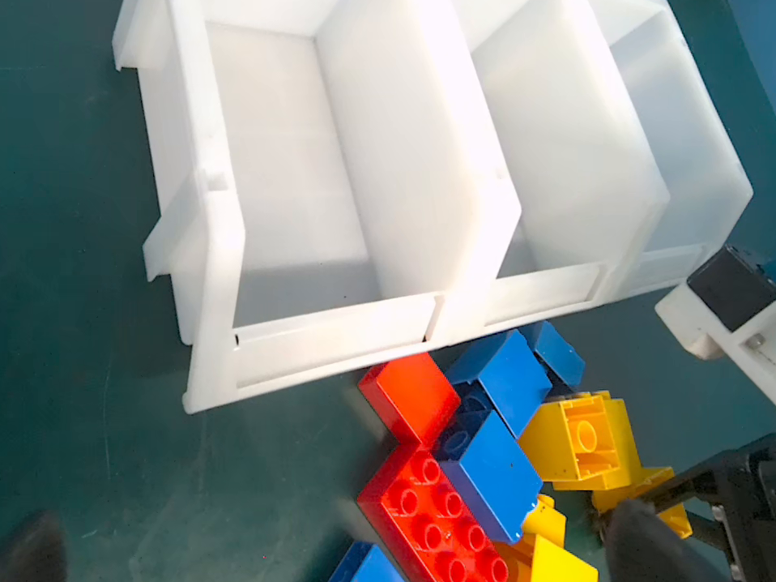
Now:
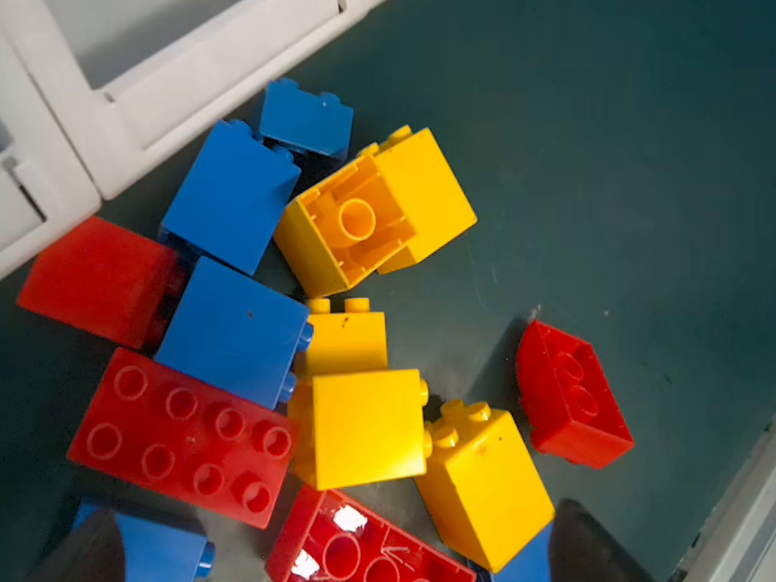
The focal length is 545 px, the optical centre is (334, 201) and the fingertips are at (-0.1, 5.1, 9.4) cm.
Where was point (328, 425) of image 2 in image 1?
[538, 580]
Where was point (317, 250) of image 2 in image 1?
[561, 443]
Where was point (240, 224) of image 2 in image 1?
[517, 401]
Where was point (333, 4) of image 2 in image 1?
[586, 294]
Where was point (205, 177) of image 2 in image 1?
[503, 360]
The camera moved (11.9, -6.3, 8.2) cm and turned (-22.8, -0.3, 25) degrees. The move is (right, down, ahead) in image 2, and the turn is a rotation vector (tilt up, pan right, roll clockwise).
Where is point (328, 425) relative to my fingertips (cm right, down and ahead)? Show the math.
In image 1: (538, 580)
Lens distortion: small
With the camera's turn undone = (538, 580) rotated by (22.8, 0.3, -25) degrees = (593, 224)
Shift in x = 593 − 328 = 265 px
Pixels from centre = 593 − 334 = 259 px
Depth = (focal length × move right − pixels from centre × move ahead) ÷ shift = (545 × 11.9 − 259 × 8.2) ÷ 265 = (6485.5 − 2123.8) ÷ 265 = 4361.7 ÷ 265 = 16.5 cm
Right of the camera ≈ -0.2 cm
Down from the camera ≈ 6.3 cm
From the fingertips = (right, down, depth) − fingertips = (-0.2, 6.3, 16.5) − (-0.1, 5.1, 9.4) = (-0.1, 1.2, 7.1) cm
If I closed now, would that point be between the fingertips? no
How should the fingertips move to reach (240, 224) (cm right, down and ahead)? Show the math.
In image 1: (517, 401)
Lens distortion: small
With the camera's turn undone = (517, 401) rotated by (22.8, 0.3, -25) degrees = (533, 90)
Shift in x = 533 − 240 = 293 px
Pixels from centre = 533 − 334 = 199 px
Depth = (focal length × move right − pixels from centre × move ahead) ÷ shift = (545 × 11.9 − 199 × 8.2) ÷ 293 = (6485.5 − 1631.8) ÷ 293 = 4853.7 ÷ 293 = 16.6 cm
Right of the camera = (x − centre x) × depth ÷ focal length = (240 − 334) × 16.6 ÷ 545 = -2.9 cm
Down from the camera = (y − centre y) × depth ÷ focal length = (224 − 201) × 16.6 ÷ 545 = 0.7 cm
From the fingertips = (right, down, depth) − fingertips = (-2.9, 0.7, 16.6) − (-0.1, 5.1, 9.4) = (-2.8, -4.4, 7.2) cm
If I closed now, would that point be between the fingertips? no
